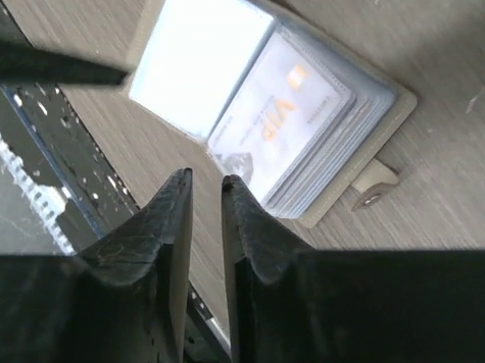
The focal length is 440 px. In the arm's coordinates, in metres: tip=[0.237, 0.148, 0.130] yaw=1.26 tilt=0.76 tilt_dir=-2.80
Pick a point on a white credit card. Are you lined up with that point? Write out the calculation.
White credit card: at (290, 99)
Spot straight below the gripper: (302, 116)
Gap right in the picture ≈ -0.007 m
Gap up in the picture ≈ 0.008 m
Picture right, in the arm's axes = (cos(yaw), sin(yaw)) = (cos(1.26), sin(1.26)) = (0.306, 0.952)
Picture up, in the arm's axes = (-sin(yaw), cos(yaw)) = (-0.952, 0.306)
Move = gap right × picture right + gap up × picture up = -0.007 × (0.306, 0.952) + 0.008 × (-0.952, 0.306) = (-0.010, -0.004) m
Goal = tip + move = (0.237, 0.148) + (-0.010, -0.004) = (0.227, 0.144) m
Length of the move = √((-0.010)² + (-0.004)²) = 0.011 m
Lined up (within 0.02 m)? 0.011 < 0.02, so yes
